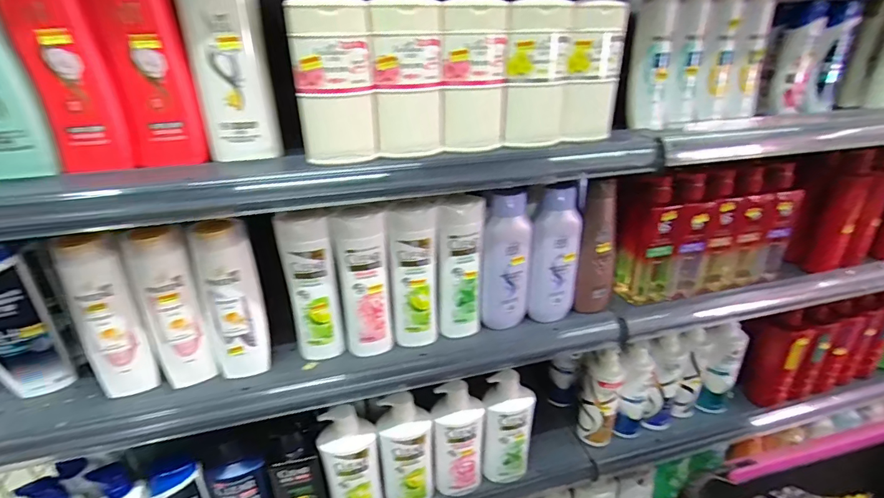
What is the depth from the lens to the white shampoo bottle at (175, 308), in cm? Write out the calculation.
Edges: (147, 227), (190, 386)
Real size across the line of sight ≈ 20.5 cm
Size in the image = √((190 - 147)² + (386 - 227)²) = 165 px
Focal length ≈ 440 px
Depth = focal length · real size / size in the image = 440 · 20.5 / 165 = 54.7 cm
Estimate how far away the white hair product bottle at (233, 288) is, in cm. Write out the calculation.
Edges: (212, 220), (250, 377)
Real size across the line of sight ≈ 20.9 cm
Size in the image = √((250 - 212)² + (377 - 220)²) = 162 px
Depth = focal length · real size / size in the image = 440 · 20.9 / 162 = 56.8 cm
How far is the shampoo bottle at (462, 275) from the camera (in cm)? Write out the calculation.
Edges: (461, 194), (461, 338)
Real size across the line of sight ≈ 21.0 cm
Size in the image = 338 - 194 = 144 px
Depth = focal length · real size / size in the image = 440 · 21.0 / 144 = 64.2 cm
